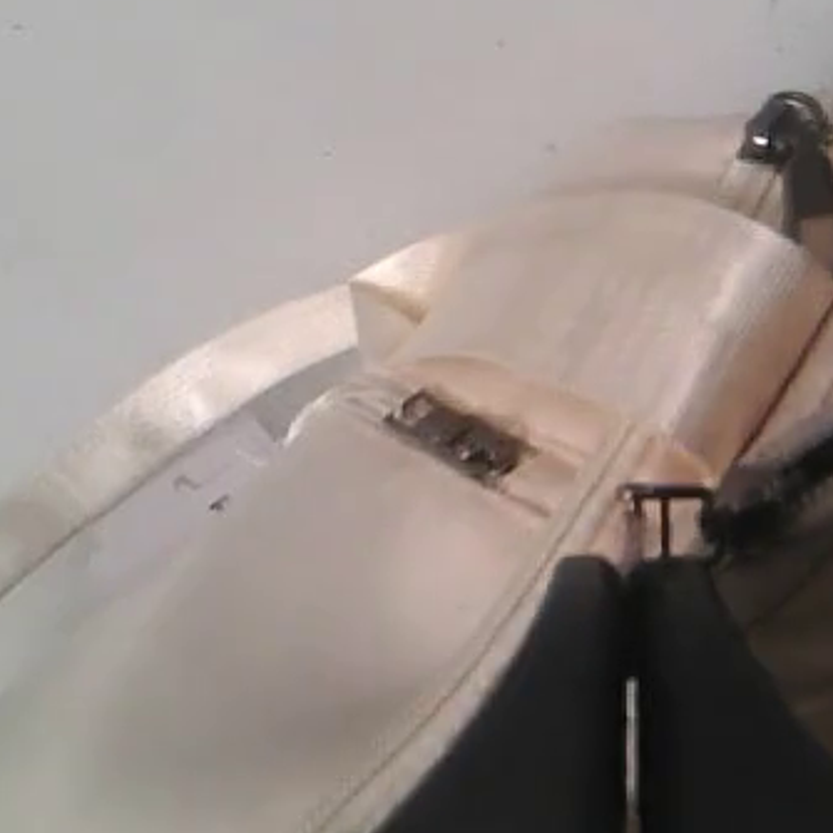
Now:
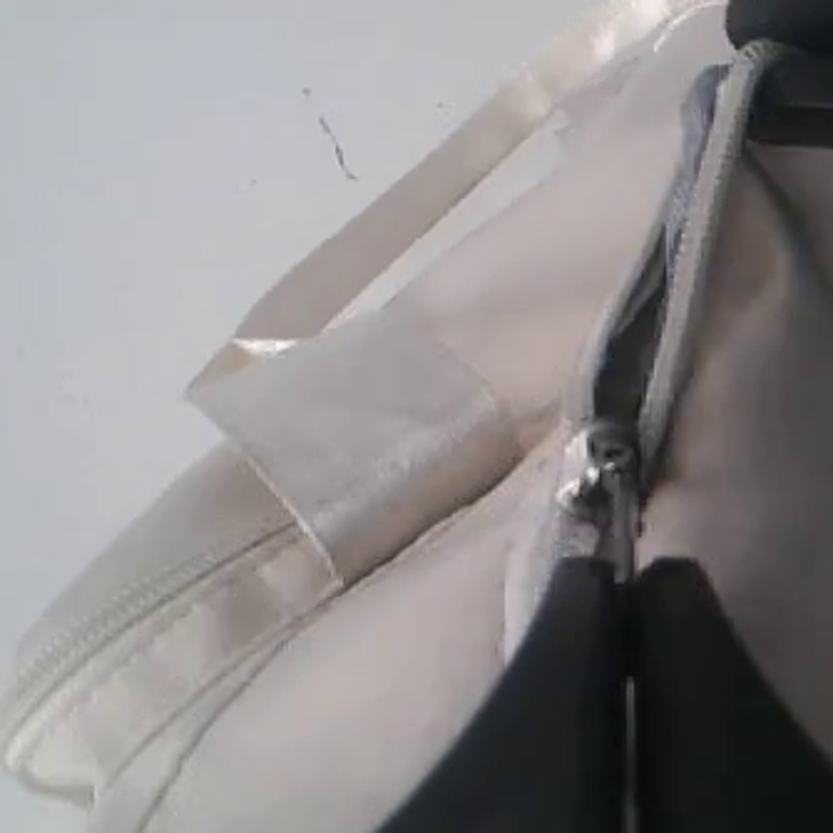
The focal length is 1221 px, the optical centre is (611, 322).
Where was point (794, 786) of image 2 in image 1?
on the gripper
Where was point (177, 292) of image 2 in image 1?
out of view
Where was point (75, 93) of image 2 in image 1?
out of view
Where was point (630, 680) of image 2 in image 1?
on the gripper
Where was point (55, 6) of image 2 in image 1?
out of view
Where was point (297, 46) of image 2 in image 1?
out of view
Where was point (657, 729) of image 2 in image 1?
on the gripper
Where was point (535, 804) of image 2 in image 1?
on the gripper
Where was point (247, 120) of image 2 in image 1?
out of view
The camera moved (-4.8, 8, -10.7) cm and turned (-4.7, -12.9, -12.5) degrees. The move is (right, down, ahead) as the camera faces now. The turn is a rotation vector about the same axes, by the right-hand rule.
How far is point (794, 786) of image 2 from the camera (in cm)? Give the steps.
In image 1: it moves with the camera, so can't triangulate
Depth by eye ≈ 7.8 cm
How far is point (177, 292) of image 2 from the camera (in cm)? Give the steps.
In image 1: out of view, so can't triangulate
Depth by eye ≈ 43.6 cm
